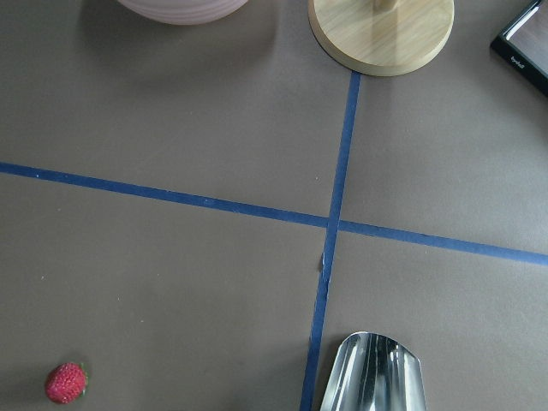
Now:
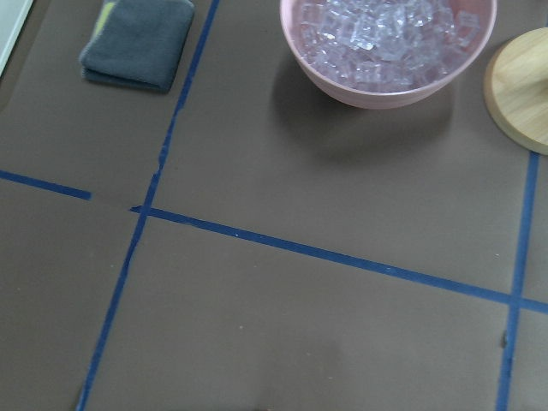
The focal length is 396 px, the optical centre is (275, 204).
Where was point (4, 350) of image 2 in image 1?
out of view
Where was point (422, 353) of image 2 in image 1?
[240, 285]
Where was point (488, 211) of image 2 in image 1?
[309, 135]
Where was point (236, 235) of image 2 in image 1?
[37, 175]
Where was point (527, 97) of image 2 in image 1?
[347, 13]
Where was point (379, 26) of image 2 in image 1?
out of view
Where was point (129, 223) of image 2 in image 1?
out of view
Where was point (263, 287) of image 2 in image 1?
[68, 230]
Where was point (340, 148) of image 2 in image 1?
[155, 73]
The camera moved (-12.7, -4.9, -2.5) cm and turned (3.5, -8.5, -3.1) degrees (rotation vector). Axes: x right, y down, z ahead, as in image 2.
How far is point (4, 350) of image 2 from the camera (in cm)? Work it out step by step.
Same point in image 1: out of view, so can't triangulate
Depth ≈ 44.0 cm
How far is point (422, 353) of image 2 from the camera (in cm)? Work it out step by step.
Same point in image 1: (240, 285)
Lens distortion: small
Corrected for the turn = (240, 285) rotated by (-3.5, 8.5, 3.1) degrees = (294, 310)
Parallax in x = 294 - 422 = -128 px
Pixels from centre = 294 - 275 = 19 px
Depth = (focal length · move right - pixels from centre · move ahead) / parallax = (396 · (-12.7) - 19 · (-2.5)) / (-128) = (-5029.2 - (-47.5)) / (-128) = -4981.7 / (-128) = 38.9 cm
